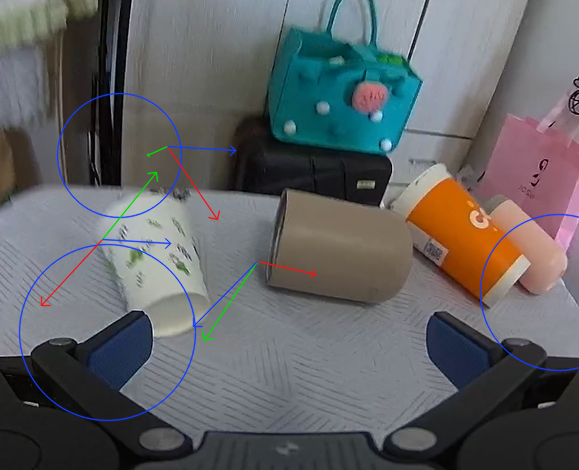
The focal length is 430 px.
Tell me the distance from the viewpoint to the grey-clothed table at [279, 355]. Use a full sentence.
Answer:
The grey-clothed table at [279, 355] sits 28.9cm from the camera.
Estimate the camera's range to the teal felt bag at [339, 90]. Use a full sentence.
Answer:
Along the camera's viewing axis, the teal felt bag at [339, 90] is 80.0cm out.
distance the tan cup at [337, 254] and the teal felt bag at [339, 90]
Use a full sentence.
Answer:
The direct distance between the tan cup at [337, 254] and the teal felt bag at [339, 90] works out to 57.8cm.
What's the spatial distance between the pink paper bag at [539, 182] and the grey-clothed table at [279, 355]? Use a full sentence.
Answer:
The estimated distance from the grey-clothed table at [279, 355] to the pink paper bag at [539, 182] is 90.7cm.
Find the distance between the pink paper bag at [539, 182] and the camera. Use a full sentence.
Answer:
Seen from the camera, the pink paper bag at [539, 182] lies at a depth of 92.0cm.
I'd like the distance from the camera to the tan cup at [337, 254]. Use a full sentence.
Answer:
In this image, the depth of the tan cup at [337, 254] is roughly 30.8cm.
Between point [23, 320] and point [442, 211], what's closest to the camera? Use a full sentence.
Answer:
Of point [23, 320] and point [442, 211], the lower depth value goes to point [23, 320].
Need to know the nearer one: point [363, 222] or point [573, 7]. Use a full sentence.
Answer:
Comparing point [363, 222] with point [573, 7], the nearer to the camera is point [363, 222].
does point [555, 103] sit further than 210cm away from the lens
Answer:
no
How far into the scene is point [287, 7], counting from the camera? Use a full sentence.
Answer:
The distance from the camera to point [287, 7] is 84.8cm.
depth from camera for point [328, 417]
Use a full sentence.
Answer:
The z-distance from the camera to point [328, 417] is 26.1cm.
